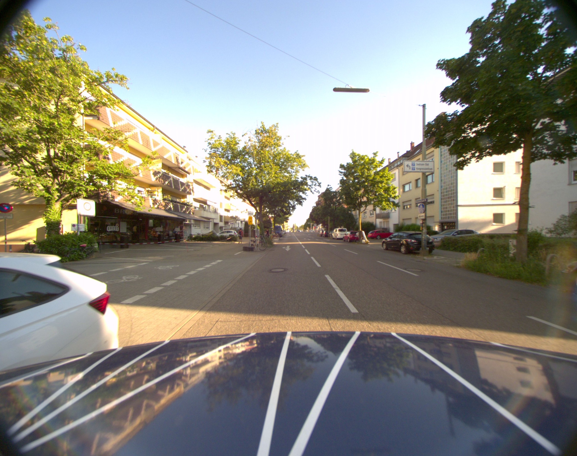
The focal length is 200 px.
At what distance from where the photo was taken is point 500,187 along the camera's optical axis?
858 inches

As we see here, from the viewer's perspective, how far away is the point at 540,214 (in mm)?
15173

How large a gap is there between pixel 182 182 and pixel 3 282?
93.0 ft

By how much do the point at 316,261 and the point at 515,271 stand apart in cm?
688

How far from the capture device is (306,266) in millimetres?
8880

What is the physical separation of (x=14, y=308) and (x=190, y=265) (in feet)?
28.1

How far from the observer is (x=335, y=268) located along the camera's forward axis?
815cm

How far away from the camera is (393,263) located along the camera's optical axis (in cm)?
947

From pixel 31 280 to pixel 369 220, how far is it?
49.8 metres

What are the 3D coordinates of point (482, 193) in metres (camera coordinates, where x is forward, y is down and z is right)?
(21.70, -3.95, 20.65)

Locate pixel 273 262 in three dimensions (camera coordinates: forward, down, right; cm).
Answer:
(1024, 165, -82)

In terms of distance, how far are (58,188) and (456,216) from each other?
3242 centimetres

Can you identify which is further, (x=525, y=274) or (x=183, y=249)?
(x=183, y=249)

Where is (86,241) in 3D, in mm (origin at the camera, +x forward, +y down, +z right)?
(11178, 598, -11197)

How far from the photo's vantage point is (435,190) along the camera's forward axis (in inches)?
995

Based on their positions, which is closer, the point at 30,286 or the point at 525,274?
the point at 30,286

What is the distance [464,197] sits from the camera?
21718 millimetres

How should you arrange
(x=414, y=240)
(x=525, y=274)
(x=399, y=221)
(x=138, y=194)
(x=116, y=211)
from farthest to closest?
1. (x=399, y=221)
2. (x=138, y=194)
3. (x=116, y=211)
4. (x=414, y=240)
5. (x=525, y=274)

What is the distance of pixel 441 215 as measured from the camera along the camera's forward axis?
2434 cm

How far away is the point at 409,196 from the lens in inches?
1215

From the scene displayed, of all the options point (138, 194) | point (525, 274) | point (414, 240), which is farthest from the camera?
point (138, 194)

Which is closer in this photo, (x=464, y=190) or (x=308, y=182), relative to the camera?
(x=308, y=182)

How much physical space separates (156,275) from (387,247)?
14.6 m
